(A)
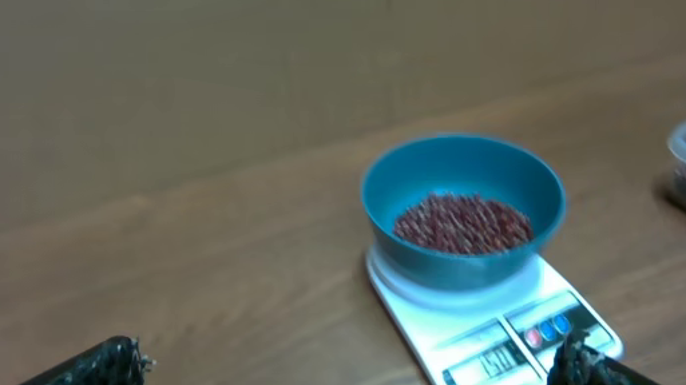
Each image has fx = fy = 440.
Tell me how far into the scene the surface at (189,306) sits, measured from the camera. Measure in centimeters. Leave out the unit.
43.1
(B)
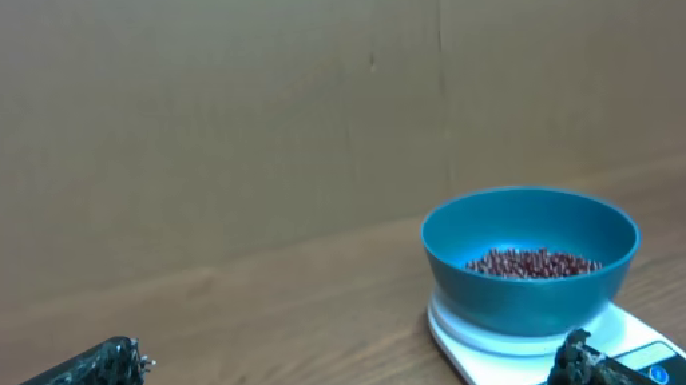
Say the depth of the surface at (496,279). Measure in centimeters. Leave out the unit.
29.7
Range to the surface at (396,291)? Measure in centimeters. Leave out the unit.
48.4
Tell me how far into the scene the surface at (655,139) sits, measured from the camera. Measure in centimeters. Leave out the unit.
73.9
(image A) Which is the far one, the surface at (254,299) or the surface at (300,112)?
surface at (300,112)
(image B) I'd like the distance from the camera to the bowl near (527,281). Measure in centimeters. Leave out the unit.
28.8
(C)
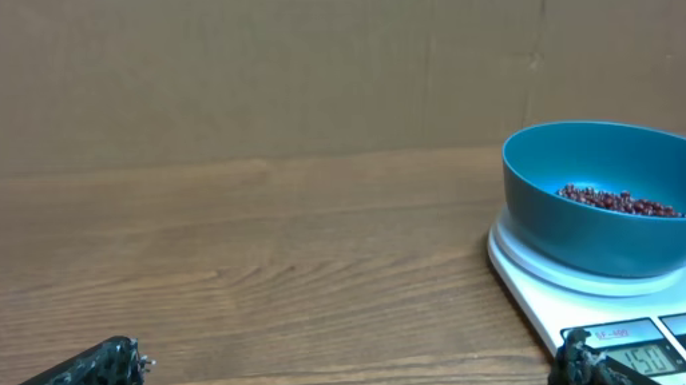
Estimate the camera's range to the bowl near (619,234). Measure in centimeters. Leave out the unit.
27.0
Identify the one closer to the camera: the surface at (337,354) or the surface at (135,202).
surface at (337,354)
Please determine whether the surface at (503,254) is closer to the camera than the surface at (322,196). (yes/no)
yes
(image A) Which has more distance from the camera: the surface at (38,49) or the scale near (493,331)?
surface at (38,49)
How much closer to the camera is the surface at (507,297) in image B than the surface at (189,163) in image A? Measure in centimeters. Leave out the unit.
30.1
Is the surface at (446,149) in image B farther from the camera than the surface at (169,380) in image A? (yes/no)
yes
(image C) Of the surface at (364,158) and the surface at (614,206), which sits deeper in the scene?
surface at (364,158)
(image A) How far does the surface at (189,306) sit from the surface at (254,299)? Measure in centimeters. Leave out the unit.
6.6
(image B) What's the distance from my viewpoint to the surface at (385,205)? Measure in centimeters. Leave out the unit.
66.1
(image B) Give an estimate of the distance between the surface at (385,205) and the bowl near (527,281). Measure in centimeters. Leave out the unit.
38.0
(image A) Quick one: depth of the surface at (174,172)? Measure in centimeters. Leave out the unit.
60.2
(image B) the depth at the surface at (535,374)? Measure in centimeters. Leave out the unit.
31.2
